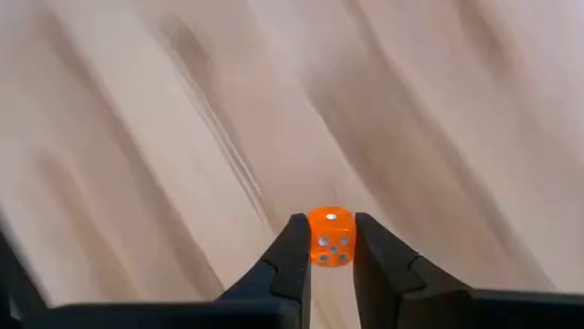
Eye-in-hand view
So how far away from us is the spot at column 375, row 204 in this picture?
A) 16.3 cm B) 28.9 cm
A)
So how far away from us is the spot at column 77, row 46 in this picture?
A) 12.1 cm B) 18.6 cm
B)
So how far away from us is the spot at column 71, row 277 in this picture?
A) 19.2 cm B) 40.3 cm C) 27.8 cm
A)
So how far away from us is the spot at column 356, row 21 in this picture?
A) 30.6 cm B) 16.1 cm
B)
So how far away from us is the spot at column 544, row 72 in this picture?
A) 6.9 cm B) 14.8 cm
B)
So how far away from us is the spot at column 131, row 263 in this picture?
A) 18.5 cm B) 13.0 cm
A)
